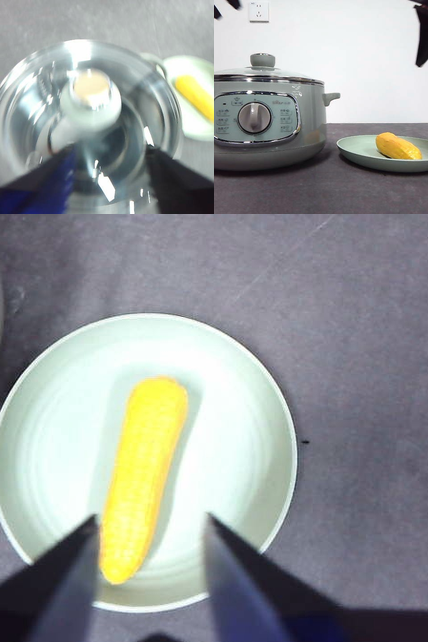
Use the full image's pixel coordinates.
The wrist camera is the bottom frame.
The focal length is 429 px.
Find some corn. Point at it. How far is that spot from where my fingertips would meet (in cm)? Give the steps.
Where the fingertips would meet: at (152, 524), depth ≈ 13.4 cm
Corn: at (145, 476), depth ≈ 26.0 cm
Ahead = object depth - fingertip depth = 26.0 - 13.4 = 12.6 cm
Right of the fingertips ≈ -0.4 cm
Down from the fingertips ≈ -0.5 cm
Distance = √(ahead² + right² + down²) = √(12.6² + (-0.4)² + (-0.5)²) = 12.6 cm
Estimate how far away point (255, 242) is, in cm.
34.4
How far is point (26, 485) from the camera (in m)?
0.30
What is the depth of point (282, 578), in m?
0.09
